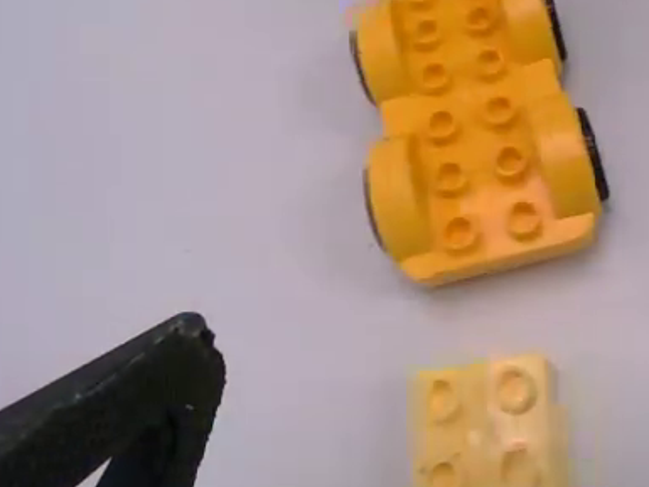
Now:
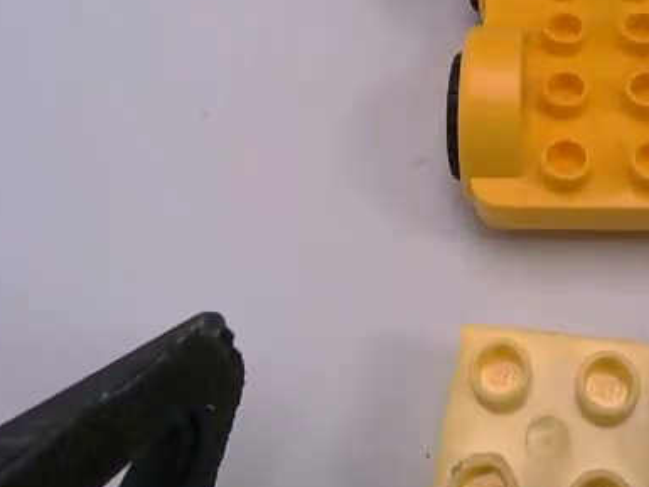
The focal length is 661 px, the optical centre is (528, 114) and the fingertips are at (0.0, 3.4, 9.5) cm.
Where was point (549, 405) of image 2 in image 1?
[477, 412]
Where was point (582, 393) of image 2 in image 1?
[497, 399]
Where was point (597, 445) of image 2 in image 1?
[512, 432]
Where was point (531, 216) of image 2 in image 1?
[446, 277]
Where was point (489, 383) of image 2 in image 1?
[437, 408]
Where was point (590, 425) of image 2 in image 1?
[506, 419]
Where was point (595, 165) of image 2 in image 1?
[482, 230]
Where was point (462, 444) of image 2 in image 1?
[425, 454]
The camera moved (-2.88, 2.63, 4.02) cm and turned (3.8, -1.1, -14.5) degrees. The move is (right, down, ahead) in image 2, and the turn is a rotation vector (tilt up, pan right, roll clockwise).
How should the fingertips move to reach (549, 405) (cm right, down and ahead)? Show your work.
Match in image 1: (477, 412)
Lens distortion: small
With the camera's turn undone = (477, 412) rotated by (-3.8, 1.1, 14.5) degrees = (407, 444)
Disparity in x = 407 − 549 = -142 px
Pixels from centre = 407 − 528 = -121 px
Depth = (focal length × move right − pixels from centre × move ahead) ÷ disparity = (661 × (-2.88) − (-121) × 4.02) ÷ (-142) = (-1903.68 − (-486.42)) ÷ (-142) = -1417.26 ÷ (-142) = 10.0 cm
Right of the camera = (x − centre x) × depth ÷ focal length = (549 − 528) × 10.0 ÷ 661 = 0.3 cm
Down from the camera = (y − centre y) × depth ÷ focal length = (405 − 114) × 10.0 ÷ 661 = 4.4 cm
From the fingertips = (right, down, depth) − fingertips = (0.3, 4.4, 10.0) − (0.0, 3.4, 9.5) = (0.3, 1.0, 0.5) cm
Between the fingers? maybe
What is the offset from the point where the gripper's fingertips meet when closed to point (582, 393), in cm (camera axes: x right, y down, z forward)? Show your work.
Match in image 1: (497, 399)
Lens distortion: small
With the camera's turn undone = (497, 399) rotated by (-3.8, 1.1, 14.5) degrees = (431, 436)
Disparity in x = 431 − 582 = -151 px
Pixels from centre = 431 − 528 = -97 px
Depth = (focal length × move right − pixels from centre × move ahead) ÷ disparity = (661 × (-2.88) − (-97) × 4.02) ÷ (-151) = (-1903.68 − (-389.94)) ÷ (-151) = -1513.74 ÷ (-151) = 10.0 cm
Right of the camera = (x − centre x) × depth ÷ focal length = (582 − 528) × 10.0 ÷ 661 = 0.8 cm
Down from the camera = (y − centre y) × depth ÷ focal length = (393 − 114) × 10.0 ÷ 661 = 4.2 cm
From the fingertips = (right, down, depth) − fingertips = (0.8, 4.2, 10.0) − (0.0, 3.4, 9.5) = (0.8, 0.8, 0.5) cm
Between the fingers? yes
